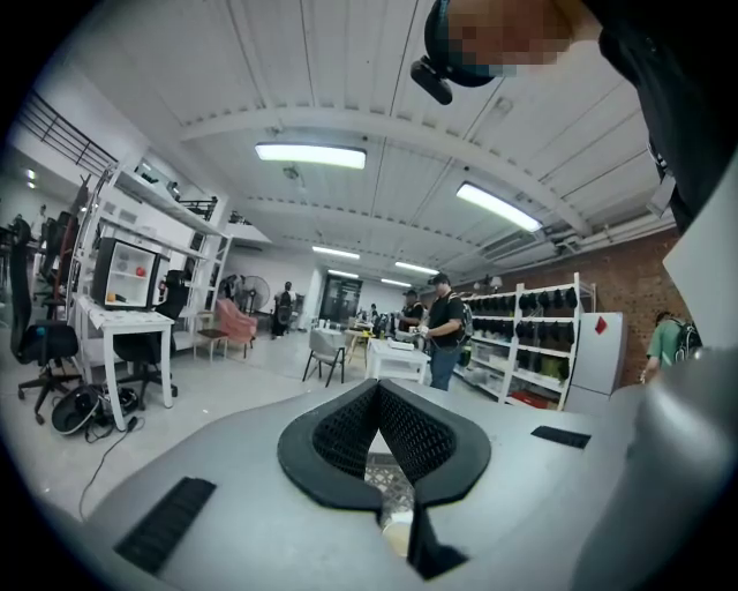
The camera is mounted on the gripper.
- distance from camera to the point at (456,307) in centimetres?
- Somewhere near 182 centimetres.
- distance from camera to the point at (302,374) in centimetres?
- Somewhere near 233 centimetres.
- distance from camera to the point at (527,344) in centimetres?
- Somewhere near 203 centimetres.
